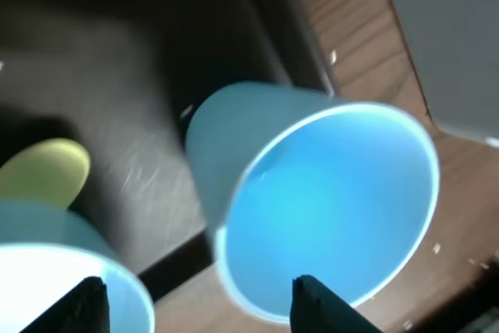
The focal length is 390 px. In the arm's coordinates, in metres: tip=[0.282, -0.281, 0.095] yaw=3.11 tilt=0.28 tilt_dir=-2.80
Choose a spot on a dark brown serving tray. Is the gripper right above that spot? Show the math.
Dark brown serving tray: pixel (116, 26)
Spot straight below the gripper: (140, 159)
Gap right in the picture ~ -0.008 m
Gap up in the picture ~ 0.059 m
Picture right, in the arm's axes = (cos(yaw), sin(yaw)) = (cos(3.11), sin(3.11)) = (-1.000, 0.032)
Picture up, in the arm's axes = (-sin(yaw), cos(yaw)) = (-0.032, -1.000)
Move = gap right * picture right + gap up * picture up = -0.008 * (-1.000, 0.032) + 0.059 * (-0.032, -1.000) = (0.006, -0.059) m
Target = tip + move = (0.282, -0.281) + (0.006, -0.059) = (0.288, -0.340) m
Distance to move = sqrt(0.006**2 + (-0.059)**2) = 0.059 m
Lined up (within 0.02 m)? 0.059 >= 0.02, so no
